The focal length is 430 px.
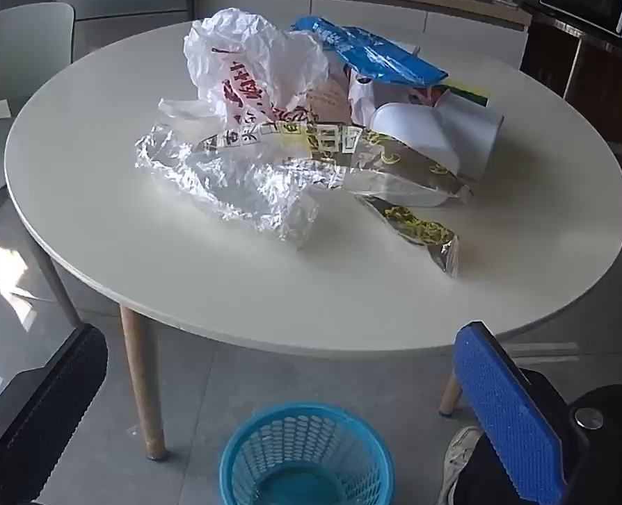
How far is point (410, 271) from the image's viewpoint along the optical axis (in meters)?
0.270

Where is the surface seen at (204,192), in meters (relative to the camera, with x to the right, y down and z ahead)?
(-0.073, -0.041, 0.285)

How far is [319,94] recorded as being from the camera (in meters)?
0.342

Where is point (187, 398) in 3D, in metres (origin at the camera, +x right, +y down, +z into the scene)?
(-0.283, 0.349, 0.936)

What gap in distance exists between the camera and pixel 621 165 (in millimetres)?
1956

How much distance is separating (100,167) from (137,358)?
319 millimetres

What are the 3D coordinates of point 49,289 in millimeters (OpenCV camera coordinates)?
(-781, 128, 1110)

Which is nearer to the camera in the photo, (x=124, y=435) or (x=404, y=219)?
(x=404, y=219)

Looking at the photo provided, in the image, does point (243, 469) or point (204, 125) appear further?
point (243, 469)

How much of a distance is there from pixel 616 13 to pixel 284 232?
1.672 metres

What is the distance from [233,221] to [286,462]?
696 mm

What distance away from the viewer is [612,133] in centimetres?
193.9

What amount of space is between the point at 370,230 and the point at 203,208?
0.392ft

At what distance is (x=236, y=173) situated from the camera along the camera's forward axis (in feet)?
0.927

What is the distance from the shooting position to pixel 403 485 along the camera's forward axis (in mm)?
822

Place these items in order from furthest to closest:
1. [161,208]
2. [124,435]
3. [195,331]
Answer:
[124,435] > [161,208] > [195,331]

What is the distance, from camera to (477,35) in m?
1.256

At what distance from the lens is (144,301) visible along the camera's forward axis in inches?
9.18

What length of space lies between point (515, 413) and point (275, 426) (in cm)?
68.6

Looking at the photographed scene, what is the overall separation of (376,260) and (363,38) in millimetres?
189

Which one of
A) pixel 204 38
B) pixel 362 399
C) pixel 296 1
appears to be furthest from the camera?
pixel 296 1

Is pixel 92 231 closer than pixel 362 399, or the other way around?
pixel 92 231

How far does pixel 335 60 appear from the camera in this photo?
333 mm
